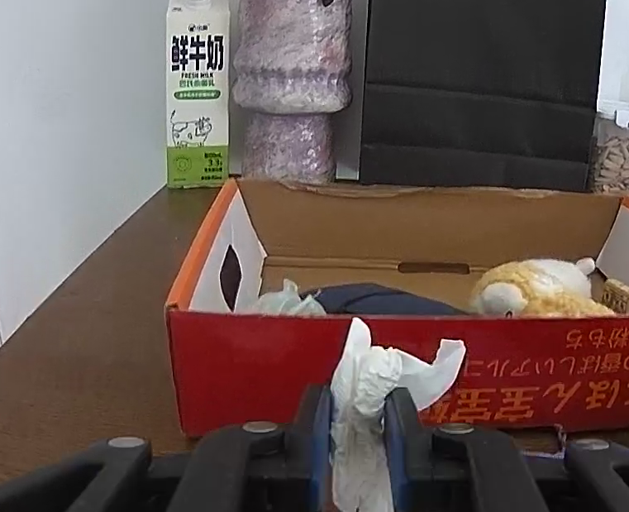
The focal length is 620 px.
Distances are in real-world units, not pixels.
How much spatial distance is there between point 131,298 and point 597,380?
1.055 ft

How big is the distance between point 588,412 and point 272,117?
0.477m

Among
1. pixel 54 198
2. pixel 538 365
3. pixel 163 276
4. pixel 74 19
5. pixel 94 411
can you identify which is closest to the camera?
pixel 538 365

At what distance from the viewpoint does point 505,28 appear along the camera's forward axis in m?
0.605

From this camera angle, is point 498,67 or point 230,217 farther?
point 498,67

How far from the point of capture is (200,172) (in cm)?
70.5

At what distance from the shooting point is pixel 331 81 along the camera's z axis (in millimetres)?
647

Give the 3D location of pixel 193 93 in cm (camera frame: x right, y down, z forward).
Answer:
(-13.7, -18.2, 67.1)

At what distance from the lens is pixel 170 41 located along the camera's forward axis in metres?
0.647

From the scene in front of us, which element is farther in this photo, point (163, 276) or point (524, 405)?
point (163, 276)

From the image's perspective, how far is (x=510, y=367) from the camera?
274 millimetres

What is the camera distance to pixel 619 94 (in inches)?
28.11

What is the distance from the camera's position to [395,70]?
0.631 metres

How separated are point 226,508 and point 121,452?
0.025 m

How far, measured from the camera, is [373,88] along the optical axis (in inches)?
25.11

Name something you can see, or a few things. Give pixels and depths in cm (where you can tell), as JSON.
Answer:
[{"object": "crumpled white tissue", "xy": [372, 372]}, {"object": "black paper bag", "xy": [481, 50], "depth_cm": 61.6}, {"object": "milk carton", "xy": [197, 83], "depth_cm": 66.8}, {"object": "red cardboard box", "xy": [530, 380], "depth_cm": 27.7}]

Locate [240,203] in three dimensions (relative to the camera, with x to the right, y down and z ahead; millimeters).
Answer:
(-56, -39, 462)
